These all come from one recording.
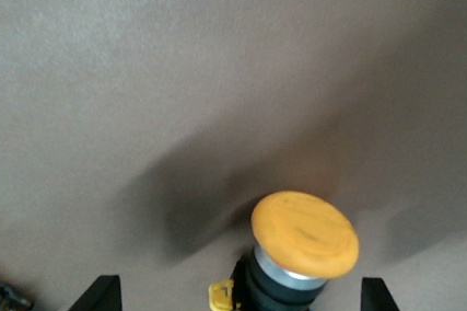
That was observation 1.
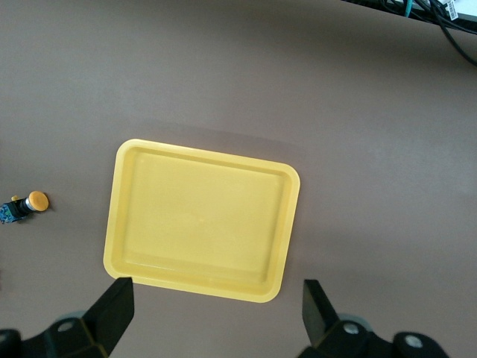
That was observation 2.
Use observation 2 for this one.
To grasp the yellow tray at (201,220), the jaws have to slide left.
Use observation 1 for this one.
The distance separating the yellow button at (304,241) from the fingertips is 42 millimetres.
